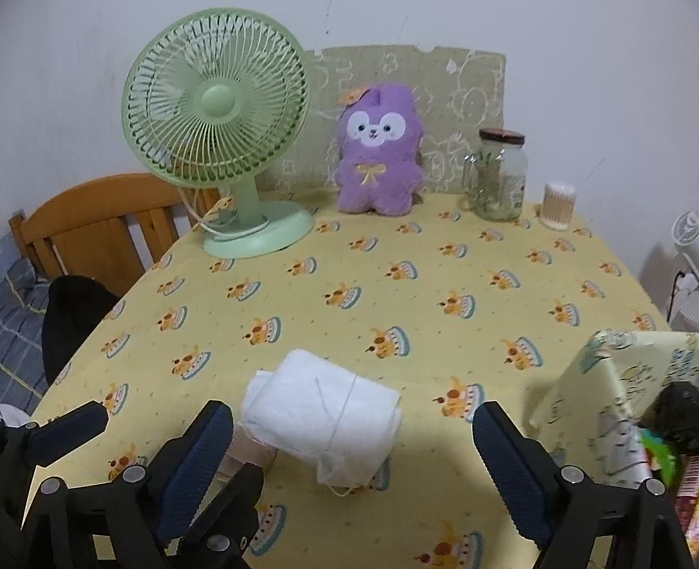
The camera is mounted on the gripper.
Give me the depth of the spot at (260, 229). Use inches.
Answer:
17.6 inches.
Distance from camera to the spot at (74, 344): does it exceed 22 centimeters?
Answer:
Yes.
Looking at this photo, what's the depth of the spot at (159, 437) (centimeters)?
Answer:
20.5 centimeters.
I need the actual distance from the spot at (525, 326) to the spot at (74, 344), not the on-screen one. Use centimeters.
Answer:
83.6 centimeters.
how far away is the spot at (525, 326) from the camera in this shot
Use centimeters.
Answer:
27.9 centimeters.
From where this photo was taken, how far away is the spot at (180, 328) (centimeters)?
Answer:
31.4 centimeters.
